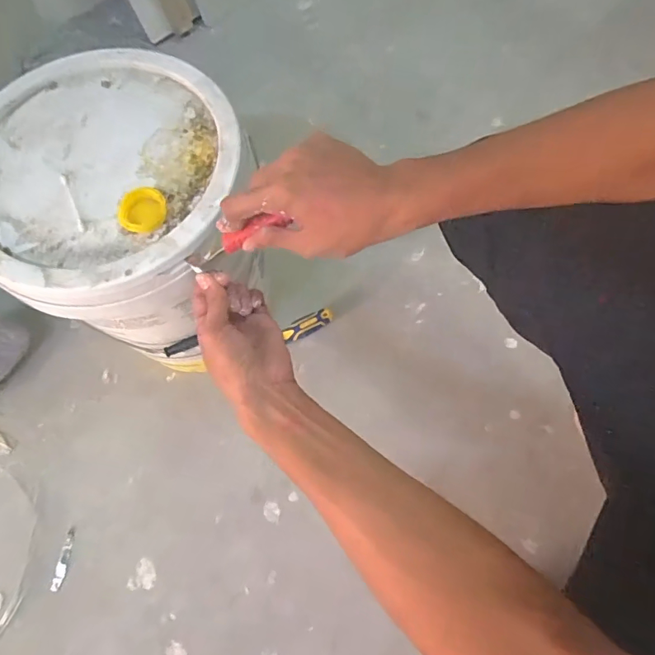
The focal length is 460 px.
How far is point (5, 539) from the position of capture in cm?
66.4

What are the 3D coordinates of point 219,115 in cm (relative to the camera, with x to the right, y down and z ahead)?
(-10.8, -21.3, 46.1)

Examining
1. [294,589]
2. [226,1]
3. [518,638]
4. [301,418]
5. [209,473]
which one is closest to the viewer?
[518,638]

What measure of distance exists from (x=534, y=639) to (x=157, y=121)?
534mm

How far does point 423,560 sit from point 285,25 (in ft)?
3.522

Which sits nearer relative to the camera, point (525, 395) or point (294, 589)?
point (294, 589)

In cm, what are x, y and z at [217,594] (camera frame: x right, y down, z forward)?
(-15.6, 37.7, 64.7)

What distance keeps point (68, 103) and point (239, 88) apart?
68.0 cm

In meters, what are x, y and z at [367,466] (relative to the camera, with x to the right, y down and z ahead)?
(0.031, 0.109, 0.359)

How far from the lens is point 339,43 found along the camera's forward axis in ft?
3.264

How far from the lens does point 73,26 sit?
99.2 cm

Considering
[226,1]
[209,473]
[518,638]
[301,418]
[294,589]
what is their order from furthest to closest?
[226,1] → [209,473] → [294,589] → [301,418] → [518,638]

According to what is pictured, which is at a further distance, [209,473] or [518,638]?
[209,473]

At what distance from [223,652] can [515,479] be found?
480 mm

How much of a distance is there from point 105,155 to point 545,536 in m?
0.733

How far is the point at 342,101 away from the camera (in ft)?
3.471

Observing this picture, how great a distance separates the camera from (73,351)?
29.11 inches

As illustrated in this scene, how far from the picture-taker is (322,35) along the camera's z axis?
0.987 metres

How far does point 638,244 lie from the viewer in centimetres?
42.2

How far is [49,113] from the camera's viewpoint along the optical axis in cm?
47.8

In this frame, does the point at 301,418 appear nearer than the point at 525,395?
Yes

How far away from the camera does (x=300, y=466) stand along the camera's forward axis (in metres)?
0.360

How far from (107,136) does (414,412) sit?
0.562 metres
